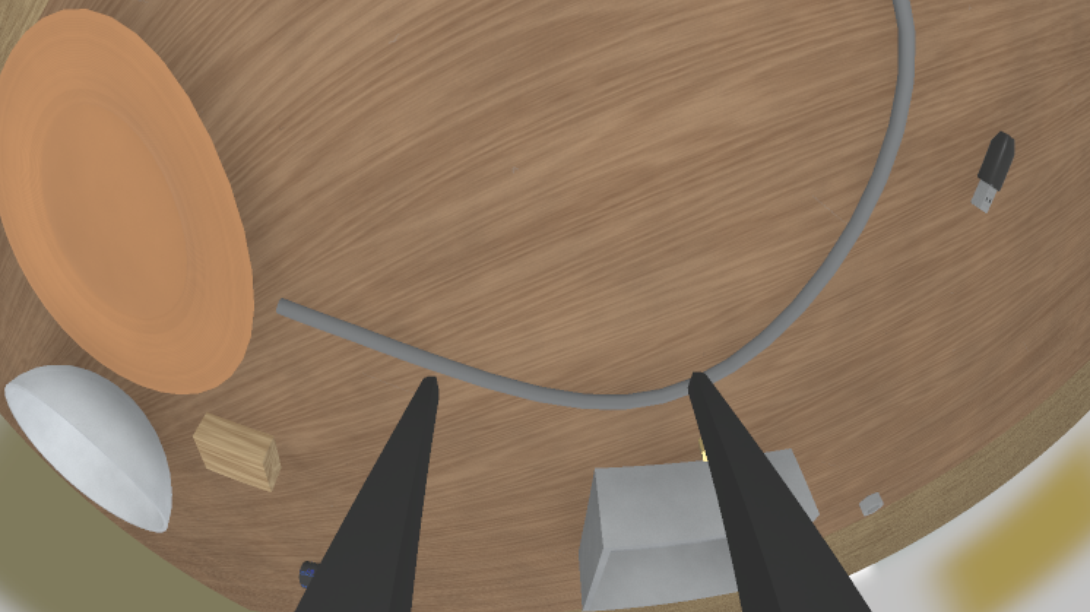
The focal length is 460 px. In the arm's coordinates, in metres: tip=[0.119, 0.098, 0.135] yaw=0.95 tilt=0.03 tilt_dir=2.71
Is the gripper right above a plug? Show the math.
Plug: pixel (994, 170)
Spot straight below the gripper: (557, 278)
Offset right in the picture ≈ 0.187 m
Offset up in the picture ≈ 0.061 m
Picture right, in the arm's axes = (cos(yaw), sin(yaw)) = (cos(0.95), sin(0.95)) = (0.582, 0.813)
Picture up, in the arm's axes = (-sin(yaw), cos(yaw)) = (-0.813, 0.582)
Move = offset right × picture right + offset up × picture up = 0.187 × (0.582, 0.813) + 0.061 × (-0.813, 0.582) = (0.059, 0.188) m
New position = tip + move = (0.119, 0.098) + (0.059, 0.188) = (0.178, 0.286) m
Distance to move = √(0.059² + 0.188²) = 0.197 m
Lined up (within 0.02 m)? 0.197 ≥ 0.02, so no
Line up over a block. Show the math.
Block: pixel (238, 452)
Spot straight below the gripper: (557, 278)
Offset right in the picture ≈ -0.164 m
Offset up in the picture ≈ -0.098 m
Picture right, in the arm's axes = (cos(yaw), sin(yaw)) = (cos(0.95), sin(0.95)) = (0.582, 0.813)
Picture up, in the arm's axes = (-sin(yaw), cos(yaw)) = (-0.813, 0.582)
Move = offset right × picture right + offset up × picture up = -0.164 × (0.582, 0.813) + (-0.098) × (-0.813, 0.582) = (-0.016, -0.190) m
New position = tip + move = (0.119, 0.098) + (-0.016, -0.190) = (0.103, -0.092) m
Distance to move = √((-0.016)² + (-0.190)²) = 0.191 m
Lined up before the move (within 0.02 m)? 0.191 ≥ 0.02, so no
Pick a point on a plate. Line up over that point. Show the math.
Plate: pixel (120, 205)
Spot straight below the gripper: (557, 278)
Offset right in the picture ≈ -0.180 m
Offset up in the picture ≈ 0.038 m
Picture right, in the arm's axes = (cos(yaw), sin(yaw)) = (cos(0.95), sin(0.95)) = (0.582, 0.813)
Picture up, in the arm's axes = (-sin(yaw), cos(yaw)) = (-0.813, 0.582)
Move = offset right × picture right + offset up × picture up = -0.180 × (0.582, 0.813) + 0.038 × (-0.813, 0.582) = (-0.136, -0.124) m
New position = tip + move = (0.119, 0.098) + (-0.136, -0.124) = (-0.017, -0.026) m
Distance to move = √((-0.136)² + (-0.124)²) = 0.184 m
Lined up before the move (within 0.02 m)? 0.184 ≥ 0.02, so no
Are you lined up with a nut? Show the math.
Nut: pixel (871, 504)
Spot straight below the gripper: (557, 278)
Offset right in the picture ≈ 0.264 m
Offset up in the picture ≈ -0.208 m
Picture right, in the arm's axes = (cos(yaw), sin(yaw)) = (cos(0.95), sin(0.95)) = (0.582, 0.813)
Picture up, in the arm's axes = (-sin(yaw), cos(yaw)) = (-0.813, 0.582)
Move = offset right × picture right + offset up × picture up = 0.264 × (0.582, 0.813) + (-0.208) × (-0.813, 0.582) = (0.323, 0.094) m
New position = tip + move = (0.119, 0.098) + (0.323, 0.094) = (0.442, 0.192) m
Distance to move = √(0.323² + 0.094²) = 0.336 m
Lined up (within 0.02 m)? 0.336 ≥ 0.02, so no
